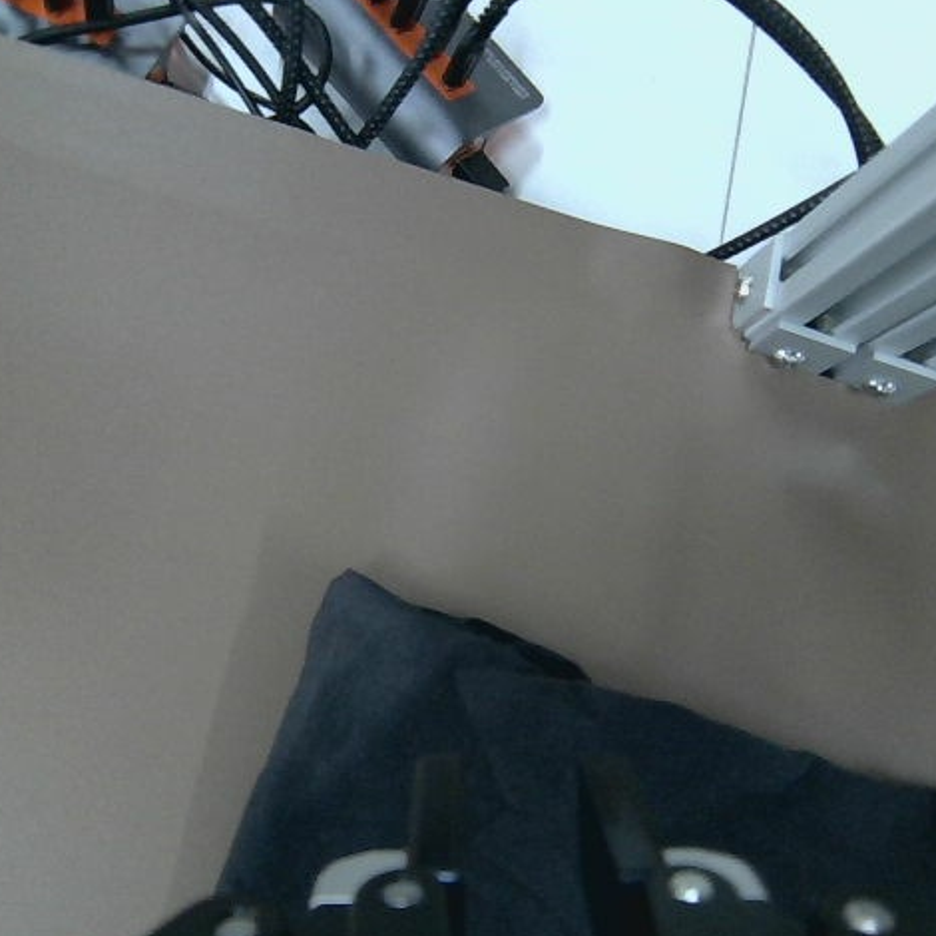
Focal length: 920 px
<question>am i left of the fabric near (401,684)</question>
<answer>no</answer>
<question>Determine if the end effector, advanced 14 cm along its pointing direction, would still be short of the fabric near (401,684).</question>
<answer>no</answer>
